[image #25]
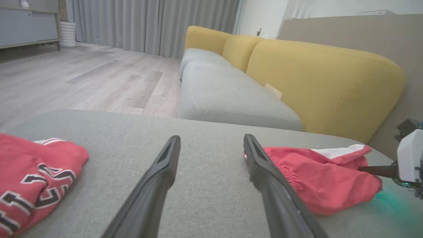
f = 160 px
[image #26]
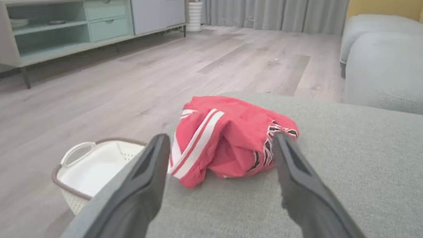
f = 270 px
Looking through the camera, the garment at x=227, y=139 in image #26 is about 29.4 centimeters away.
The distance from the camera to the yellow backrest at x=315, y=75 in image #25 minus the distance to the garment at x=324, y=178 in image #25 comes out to 52.8 centimeters.
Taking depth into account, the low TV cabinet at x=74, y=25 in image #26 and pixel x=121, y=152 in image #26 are 142.7 centimeters apart.
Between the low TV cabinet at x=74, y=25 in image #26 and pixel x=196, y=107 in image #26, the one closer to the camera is pixel x=196, y=107 in image #26.
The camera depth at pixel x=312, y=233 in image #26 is 7.2 centimeters.
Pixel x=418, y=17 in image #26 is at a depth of 232.5 centimeters.
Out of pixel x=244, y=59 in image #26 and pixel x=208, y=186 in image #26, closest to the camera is pixel x=208, y=186 in image #26.
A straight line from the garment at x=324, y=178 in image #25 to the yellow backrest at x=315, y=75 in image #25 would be 69.1 centimeters long.
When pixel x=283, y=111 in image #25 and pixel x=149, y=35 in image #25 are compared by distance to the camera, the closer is pixel x=283, y=111 in image #25.
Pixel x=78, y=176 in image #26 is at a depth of 74.5 centimeters.
